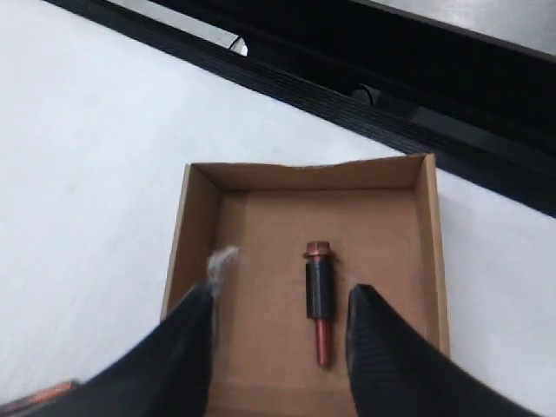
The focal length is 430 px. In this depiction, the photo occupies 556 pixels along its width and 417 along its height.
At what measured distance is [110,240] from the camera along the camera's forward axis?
0.30 meters

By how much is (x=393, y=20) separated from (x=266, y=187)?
4.99 inches

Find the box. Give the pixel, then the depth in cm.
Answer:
(304, 175), 25.6 cm

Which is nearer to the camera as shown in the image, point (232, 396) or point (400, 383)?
point (400, 383)

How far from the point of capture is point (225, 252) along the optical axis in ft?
0.90

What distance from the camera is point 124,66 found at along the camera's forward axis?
356mm

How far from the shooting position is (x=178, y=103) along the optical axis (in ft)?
1.08

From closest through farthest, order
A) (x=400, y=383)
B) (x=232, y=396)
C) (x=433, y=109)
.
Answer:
(x=400, y=383) < (x=232, y=396) < (x=433, y=109)

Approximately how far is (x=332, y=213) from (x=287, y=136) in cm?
6.6

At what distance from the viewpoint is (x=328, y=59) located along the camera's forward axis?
29.2cm

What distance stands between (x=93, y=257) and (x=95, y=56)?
0.18 meters

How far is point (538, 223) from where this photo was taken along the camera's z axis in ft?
0.80

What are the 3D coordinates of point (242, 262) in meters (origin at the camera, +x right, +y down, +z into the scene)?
(-0.027, 0.047, 0.270)

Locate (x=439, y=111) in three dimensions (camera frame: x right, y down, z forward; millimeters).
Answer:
(102, -52, 278)

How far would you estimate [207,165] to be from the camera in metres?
0.25

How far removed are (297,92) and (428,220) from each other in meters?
0.14

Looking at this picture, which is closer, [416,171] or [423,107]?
[416,171]

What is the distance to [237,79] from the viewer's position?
0.33 m
